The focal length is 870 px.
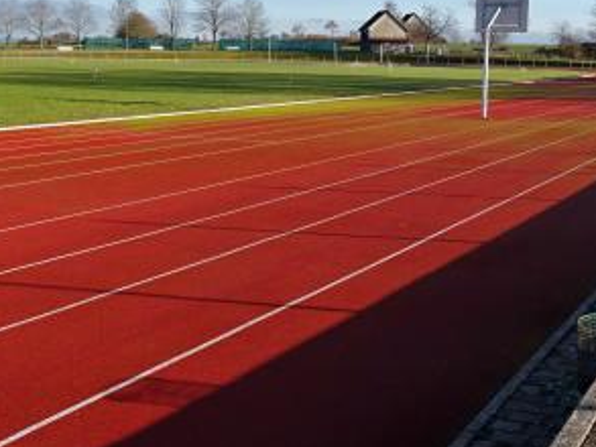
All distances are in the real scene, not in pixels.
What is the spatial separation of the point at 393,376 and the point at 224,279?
3000 mm

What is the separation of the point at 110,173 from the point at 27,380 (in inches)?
401

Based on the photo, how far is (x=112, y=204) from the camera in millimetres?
13163

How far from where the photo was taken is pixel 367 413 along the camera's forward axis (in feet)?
18.8

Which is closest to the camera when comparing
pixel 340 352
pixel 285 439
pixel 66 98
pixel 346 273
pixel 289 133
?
pixel 285 439

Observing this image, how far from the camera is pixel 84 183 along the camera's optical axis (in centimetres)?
1509

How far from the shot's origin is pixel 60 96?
36.6m

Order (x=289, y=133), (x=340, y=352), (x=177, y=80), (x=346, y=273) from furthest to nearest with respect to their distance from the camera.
(x=177, y=80)
(x=289, y=133)
(x=346, y=273)
(x=340, y=352)

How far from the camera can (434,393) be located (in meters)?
6.04

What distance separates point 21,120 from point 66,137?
13.3 feet

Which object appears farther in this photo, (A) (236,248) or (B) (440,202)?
(B) (440,202)

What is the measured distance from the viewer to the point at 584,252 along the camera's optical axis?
9936 millimetres

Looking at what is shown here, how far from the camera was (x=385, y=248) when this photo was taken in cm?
1017

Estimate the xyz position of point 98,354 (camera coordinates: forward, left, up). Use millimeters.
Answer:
(6868, 1492, -974)

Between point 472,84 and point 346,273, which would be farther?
point 472,84

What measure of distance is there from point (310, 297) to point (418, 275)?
1365mm

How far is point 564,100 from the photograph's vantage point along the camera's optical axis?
130ft

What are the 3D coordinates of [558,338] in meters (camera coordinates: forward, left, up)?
(6.89, -2.07, -0.91)

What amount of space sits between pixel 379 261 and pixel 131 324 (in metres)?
3.11

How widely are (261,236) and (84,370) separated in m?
4.49

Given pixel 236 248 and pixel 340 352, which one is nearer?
pixel 340 352

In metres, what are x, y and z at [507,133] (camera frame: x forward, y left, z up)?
(24.05, -5.92, 2.54)

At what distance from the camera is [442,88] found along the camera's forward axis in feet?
157
